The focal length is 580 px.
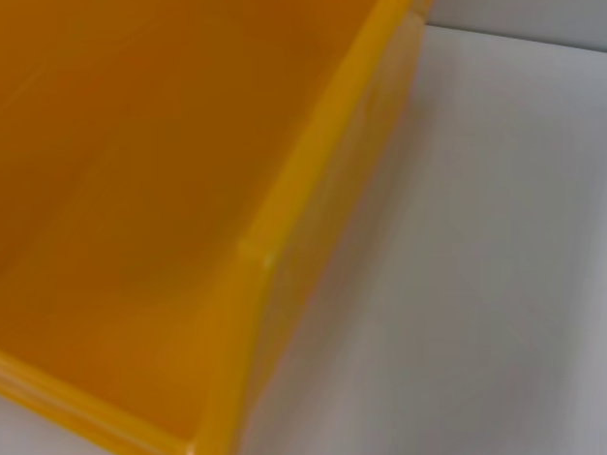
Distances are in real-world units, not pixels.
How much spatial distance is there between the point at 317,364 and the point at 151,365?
6.2 centimetres

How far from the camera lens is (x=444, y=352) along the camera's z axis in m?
0.225

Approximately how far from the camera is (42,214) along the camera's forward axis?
252 millimetres

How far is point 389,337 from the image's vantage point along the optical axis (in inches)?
8.97

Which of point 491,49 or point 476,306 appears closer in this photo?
point 476,306

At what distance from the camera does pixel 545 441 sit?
20.8 centimetres

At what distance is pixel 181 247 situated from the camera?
0.815 feet

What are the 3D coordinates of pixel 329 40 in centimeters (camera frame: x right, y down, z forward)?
(1.3, -9.3, 29.2)

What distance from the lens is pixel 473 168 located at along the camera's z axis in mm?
268

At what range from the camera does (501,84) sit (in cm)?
29.5

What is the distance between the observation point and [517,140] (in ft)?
0.907

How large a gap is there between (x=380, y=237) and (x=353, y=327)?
0.141 feet

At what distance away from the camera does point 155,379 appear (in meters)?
0.220

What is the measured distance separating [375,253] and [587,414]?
0.322ft

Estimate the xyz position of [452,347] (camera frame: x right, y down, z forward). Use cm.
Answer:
(5.7, 4.6, 22.6)

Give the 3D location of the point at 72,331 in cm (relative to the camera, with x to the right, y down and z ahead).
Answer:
(-8.9, 4.0, 23.0)

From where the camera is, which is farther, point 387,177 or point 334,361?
point 387,177

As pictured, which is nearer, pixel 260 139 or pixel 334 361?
pixel 334 361

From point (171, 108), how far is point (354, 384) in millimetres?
155

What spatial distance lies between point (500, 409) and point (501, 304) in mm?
42

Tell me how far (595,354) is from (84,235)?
21.0cm
